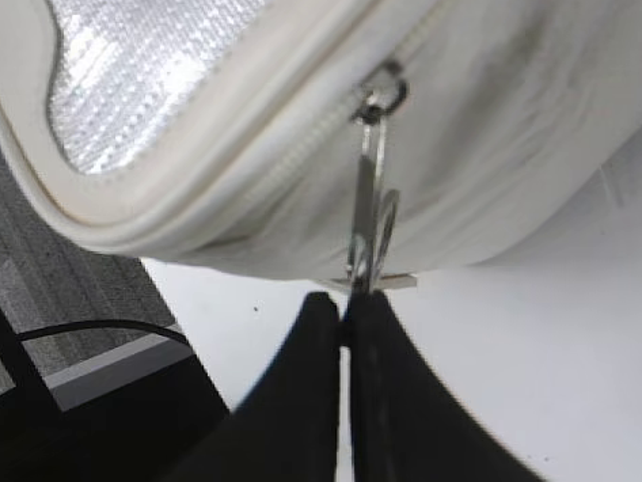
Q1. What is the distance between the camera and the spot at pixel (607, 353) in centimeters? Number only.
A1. 21.7

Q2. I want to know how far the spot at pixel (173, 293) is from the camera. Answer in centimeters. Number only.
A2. 31.4

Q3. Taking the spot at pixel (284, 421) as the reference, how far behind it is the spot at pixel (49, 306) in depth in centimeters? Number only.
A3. 139.2

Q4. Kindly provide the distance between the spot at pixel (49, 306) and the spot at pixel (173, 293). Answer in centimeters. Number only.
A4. 127.1

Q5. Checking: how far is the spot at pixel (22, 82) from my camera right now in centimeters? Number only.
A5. 15.2

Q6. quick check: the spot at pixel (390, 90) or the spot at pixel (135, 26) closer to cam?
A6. spot at pixel (390, 90)

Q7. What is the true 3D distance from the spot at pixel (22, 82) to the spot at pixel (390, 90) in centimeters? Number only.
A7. 8.9

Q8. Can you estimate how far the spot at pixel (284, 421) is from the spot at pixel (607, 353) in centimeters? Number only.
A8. 16.9

